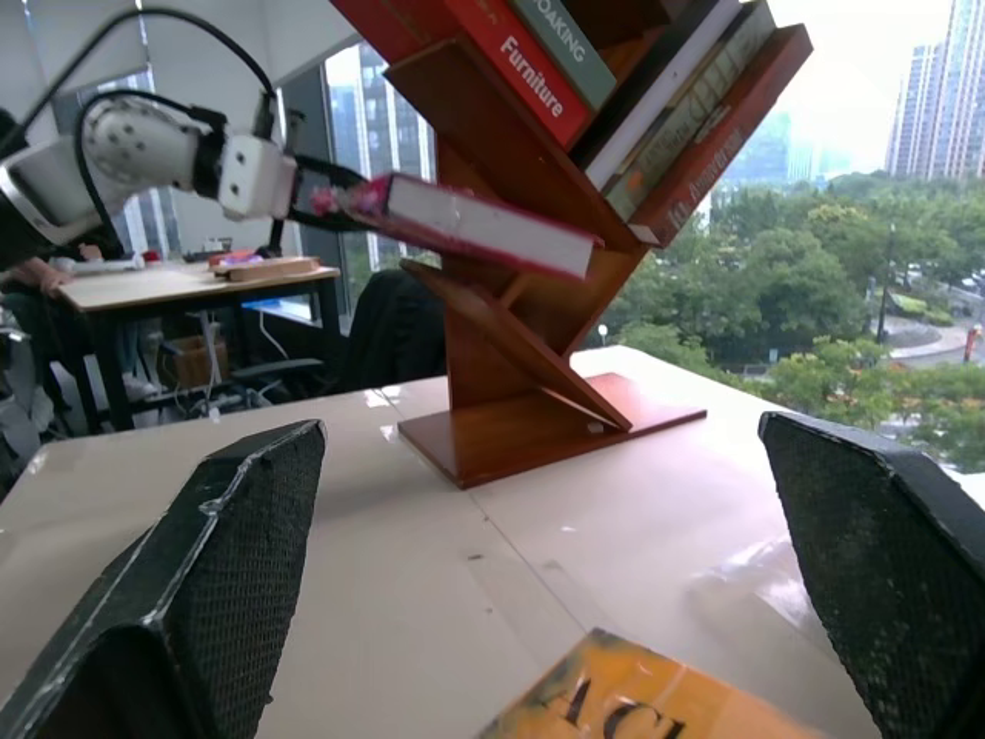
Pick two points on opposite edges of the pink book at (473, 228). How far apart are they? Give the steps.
Actual size ≈ 18.3 cm
Endpoints: (350, 189), (587, 265)
Size in pixels = √((587 - 350)² + (265 - 189)²) = 249 px
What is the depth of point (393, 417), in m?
0.65
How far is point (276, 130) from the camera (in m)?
0.41
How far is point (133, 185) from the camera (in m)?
0.41
